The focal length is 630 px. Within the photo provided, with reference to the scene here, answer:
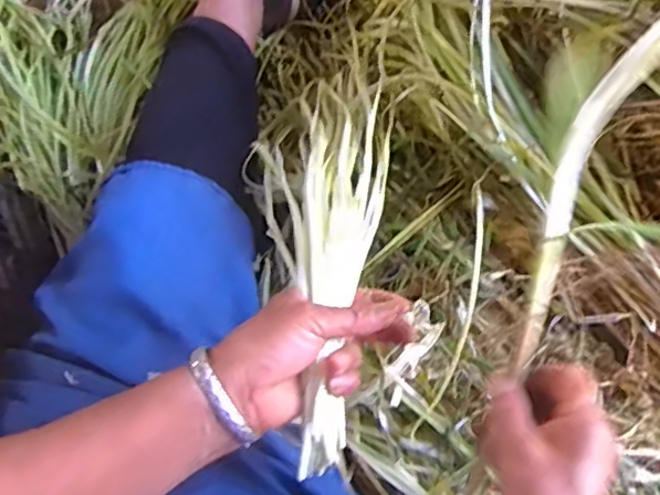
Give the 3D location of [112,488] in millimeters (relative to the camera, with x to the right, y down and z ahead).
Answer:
(-119, 135, 376)

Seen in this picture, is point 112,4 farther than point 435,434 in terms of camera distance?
Yes

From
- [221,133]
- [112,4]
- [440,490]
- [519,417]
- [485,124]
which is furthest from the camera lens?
[112,4]

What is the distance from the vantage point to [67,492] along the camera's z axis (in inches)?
14.43

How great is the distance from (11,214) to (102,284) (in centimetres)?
34.0

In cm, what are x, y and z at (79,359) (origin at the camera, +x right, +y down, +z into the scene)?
(-19.0, 8.6, 52.1)

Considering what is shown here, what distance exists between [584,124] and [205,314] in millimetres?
346

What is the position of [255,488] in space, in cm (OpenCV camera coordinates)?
(-4.5, 15.3, 41.2)

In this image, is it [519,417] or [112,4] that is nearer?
[519,417]

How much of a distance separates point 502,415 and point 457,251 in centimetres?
22.8

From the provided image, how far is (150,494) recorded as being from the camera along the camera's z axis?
0.391 metres

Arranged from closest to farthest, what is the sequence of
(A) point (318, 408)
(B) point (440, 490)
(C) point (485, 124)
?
(A) point (318, 408), (B) point (440, 490), (C) point (485, 124)

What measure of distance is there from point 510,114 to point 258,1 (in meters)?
0.391

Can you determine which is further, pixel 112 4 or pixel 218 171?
pixel 112 4

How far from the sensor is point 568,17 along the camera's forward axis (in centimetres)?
52.3

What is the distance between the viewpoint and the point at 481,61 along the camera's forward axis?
542mm

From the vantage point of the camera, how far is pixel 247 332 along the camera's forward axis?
1.355 ft

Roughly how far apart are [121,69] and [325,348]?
23.38 inches

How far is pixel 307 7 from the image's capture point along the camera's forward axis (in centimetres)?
84.5

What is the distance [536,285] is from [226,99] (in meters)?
0.480

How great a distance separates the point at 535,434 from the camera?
34.7cm

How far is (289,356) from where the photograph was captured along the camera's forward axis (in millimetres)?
407

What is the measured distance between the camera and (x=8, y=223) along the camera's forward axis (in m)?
0.787
